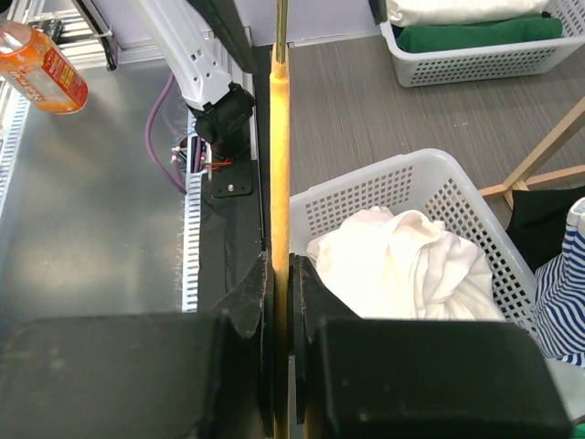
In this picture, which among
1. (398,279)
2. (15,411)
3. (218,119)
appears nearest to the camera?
(15,411)

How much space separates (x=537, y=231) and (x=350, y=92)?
432 mm

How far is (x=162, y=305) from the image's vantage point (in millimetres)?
544

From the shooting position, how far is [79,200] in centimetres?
63.3

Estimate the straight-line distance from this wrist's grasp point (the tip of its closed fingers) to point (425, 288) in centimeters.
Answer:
29.6

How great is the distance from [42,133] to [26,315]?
0.361 metres

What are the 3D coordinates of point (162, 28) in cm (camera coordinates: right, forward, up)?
(-15.3, 41.1, 22.1)

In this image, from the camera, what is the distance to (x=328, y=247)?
480 mm

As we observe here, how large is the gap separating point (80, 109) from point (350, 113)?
53.5cm

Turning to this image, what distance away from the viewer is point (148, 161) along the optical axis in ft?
2.144

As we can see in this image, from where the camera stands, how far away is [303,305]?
0.091m

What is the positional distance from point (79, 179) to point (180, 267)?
27.4 cm

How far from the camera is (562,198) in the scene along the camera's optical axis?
32.0cm

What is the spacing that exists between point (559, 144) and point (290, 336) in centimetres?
50.0

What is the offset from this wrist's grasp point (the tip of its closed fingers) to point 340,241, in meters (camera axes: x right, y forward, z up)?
(0.062, 0.307, -0.011)

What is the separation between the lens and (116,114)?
70.4 cm

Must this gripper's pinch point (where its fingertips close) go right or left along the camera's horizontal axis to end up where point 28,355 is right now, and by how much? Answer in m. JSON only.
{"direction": "left", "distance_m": 0.021}

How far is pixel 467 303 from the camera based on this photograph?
44.5 centimetres

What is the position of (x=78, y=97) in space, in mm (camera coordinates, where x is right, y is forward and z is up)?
(-420, 690, 237)

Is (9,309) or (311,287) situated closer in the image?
(311,287)

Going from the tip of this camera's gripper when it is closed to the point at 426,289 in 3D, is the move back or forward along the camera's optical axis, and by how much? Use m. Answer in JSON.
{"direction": "forward", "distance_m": 0.250}

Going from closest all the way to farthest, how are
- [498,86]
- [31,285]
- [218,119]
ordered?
[218,119] → [31,285] → [498,86]

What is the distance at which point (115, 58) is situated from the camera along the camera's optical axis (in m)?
0.756

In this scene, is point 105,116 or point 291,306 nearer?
point 291,306

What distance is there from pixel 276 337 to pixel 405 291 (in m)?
0.319

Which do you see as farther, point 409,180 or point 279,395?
point 409,180

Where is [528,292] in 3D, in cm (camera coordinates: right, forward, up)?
(27.4, 41.3, -8.5)
